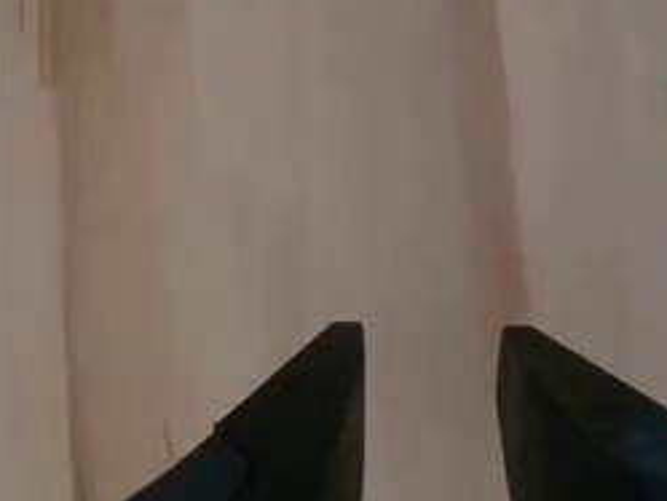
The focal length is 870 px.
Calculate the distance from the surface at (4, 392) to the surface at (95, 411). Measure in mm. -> 30 mm
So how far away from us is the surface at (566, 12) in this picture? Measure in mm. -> 248 mm
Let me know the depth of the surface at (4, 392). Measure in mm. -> 272 mm
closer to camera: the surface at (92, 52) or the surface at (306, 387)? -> the surface at (306, 387)
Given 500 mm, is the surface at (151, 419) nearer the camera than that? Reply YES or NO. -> YES
